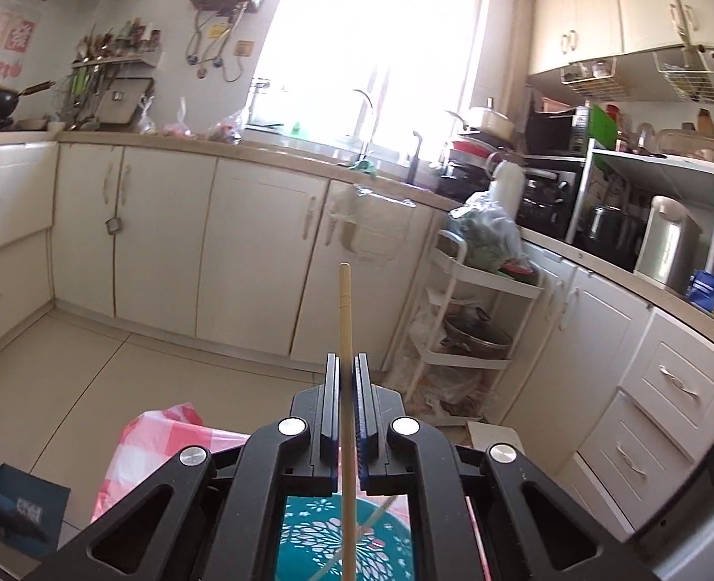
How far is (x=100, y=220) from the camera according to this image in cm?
85.1

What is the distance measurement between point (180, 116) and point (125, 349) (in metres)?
0.966

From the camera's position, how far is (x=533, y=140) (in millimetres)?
1202

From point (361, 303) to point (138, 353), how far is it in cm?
86.8

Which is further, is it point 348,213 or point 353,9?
point 353,9

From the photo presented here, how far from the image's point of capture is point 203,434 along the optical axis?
346 millimetres

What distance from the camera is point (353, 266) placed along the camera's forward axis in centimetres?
106.8

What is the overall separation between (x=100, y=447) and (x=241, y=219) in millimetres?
835

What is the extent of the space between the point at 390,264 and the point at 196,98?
3.987ft

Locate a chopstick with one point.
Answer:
(345, 309)

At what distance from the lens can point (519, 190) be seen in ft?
3.624

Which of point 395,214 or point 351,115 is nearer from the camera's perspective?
point 395,214

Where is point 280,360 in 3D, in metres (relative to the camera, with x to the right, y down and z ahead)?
(-0.290, 0.269, 1.175)

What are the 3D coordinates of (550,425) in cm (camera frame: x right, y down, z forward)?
(60.1, 41.6, 78.5)

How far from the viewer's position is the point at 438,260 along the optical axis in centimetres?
98.8

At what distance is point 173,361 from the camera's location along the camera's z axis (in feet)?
3.359

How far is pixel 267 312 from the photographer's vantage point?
1090mm

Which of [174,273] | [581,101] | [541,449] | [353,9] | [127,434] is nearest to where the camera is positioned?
[127,434]
